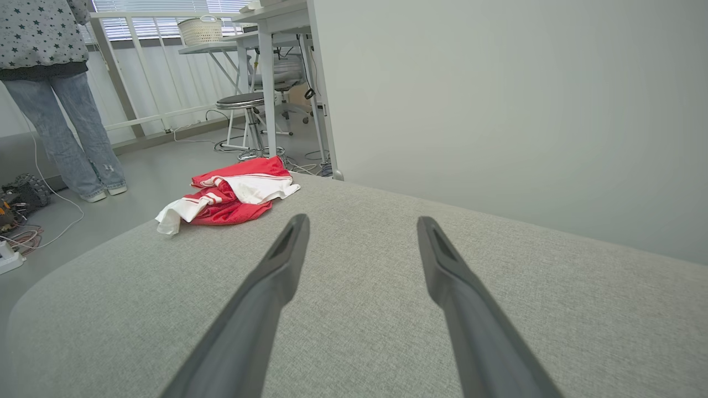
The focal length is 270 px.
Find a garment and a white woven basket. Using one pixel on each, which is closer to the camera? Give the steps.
Garment: at (89, 167), depth ≈ 158.4 cm
White woven basket: at (200, 29), depth ≈ 185.8 cm
Comparison: 158.4 < 185.8
Closer to the camera: garment
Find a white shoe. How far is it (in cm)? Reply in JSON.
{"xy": [99, 197], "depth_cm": 162.4}
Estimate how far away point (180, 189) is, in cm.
162.8
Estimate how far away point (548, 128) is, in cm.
47.3
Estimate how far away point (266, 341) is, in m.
0.068
